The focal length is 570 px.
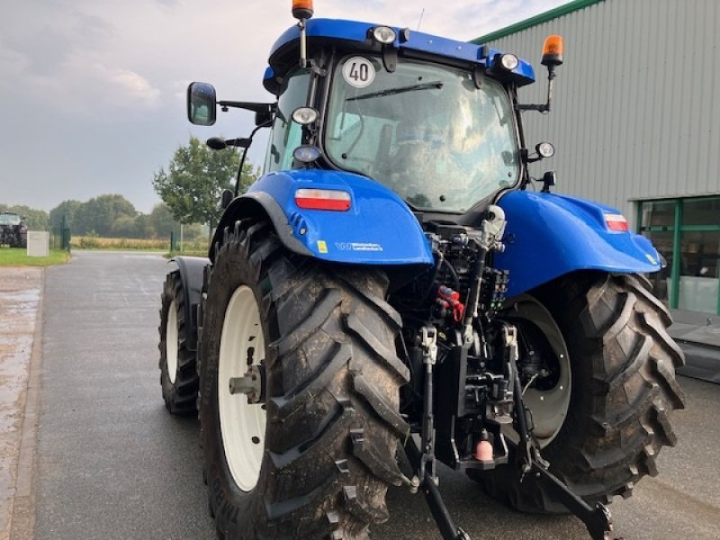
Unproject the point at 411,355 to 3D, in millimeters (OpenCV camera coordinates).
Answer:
(233, 386, 2580)

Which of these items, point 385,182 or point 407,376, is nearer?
point 407,376

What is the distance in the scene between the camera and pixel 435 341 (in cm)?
246

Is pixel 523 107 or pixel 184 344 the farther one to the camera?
pixel 184 344

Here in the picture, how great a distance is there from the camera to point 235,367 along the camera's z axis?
3094mm

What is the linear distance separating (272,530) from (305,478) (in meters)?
0.29

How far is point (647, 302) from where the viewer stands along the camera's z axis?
279cm

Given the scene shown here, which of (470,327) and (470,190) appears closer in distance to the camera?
(470,327)

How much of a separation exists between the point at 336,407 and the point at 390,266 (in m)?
0.67

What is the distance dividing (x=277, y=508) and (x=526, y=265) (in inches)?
61.5

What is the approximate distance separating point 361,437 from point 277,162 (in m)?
2.03

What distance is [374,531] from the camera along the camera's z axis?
3.08 m

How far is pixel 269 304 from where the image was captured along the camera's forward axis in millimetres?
2221

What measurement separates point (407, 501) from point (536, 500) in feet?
2.44

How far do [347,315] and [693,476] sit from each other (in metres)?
3.18

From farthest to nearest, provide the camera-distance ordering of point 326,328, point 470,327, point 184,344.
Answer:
point 184,344 → point 470,327 → point 326,328

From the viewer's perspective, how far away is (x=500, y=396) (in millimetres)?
2561

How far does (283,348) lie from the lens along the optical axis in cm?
210

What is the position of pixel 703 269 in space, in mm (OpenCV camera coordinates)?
(6726, -9, 11242)

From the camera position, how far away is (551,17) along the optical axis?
13125 millimetres

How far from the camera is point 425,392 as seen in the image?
2426mm

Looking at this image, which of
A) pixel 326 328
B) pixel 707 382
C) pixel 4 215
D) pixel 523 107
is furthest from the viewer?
pixel 4 215

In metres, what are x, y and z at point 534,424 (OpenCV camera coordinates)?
(0.92, 0.82, 3.04)
